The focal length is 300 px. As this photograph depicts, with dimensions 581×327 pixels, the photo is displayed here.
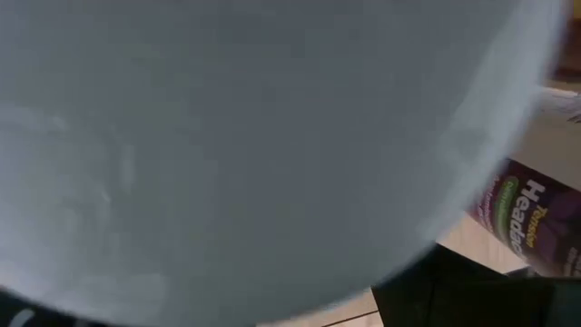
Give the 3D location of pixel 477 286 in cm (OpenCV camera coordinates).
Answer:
(3.3, 2.1, 5.0)

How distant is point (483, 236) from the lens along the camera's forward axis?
0.614 ft

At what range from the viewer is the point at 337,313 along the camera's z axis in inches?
7.98

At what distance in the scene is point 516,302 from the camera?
0.136ft

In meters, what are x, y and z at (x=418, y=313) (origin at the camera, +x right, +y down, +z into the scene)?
(0.030, 0.034, 0.067)

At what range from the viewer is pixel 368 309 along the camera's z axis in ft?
0.671

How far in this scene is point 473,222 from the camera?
182 mm

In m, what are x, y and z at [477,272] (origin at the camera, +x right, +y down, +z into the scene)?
(0.039, 0.022, 0.060)

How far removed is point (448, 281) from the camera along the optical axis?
2.26 inches

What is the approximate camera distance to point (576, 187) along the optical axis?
0.091m

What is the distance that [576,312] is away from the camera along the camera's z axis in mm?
36

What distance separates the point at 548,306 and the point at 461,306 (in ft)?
0.058

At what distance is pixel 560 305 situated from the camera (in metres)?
0.036
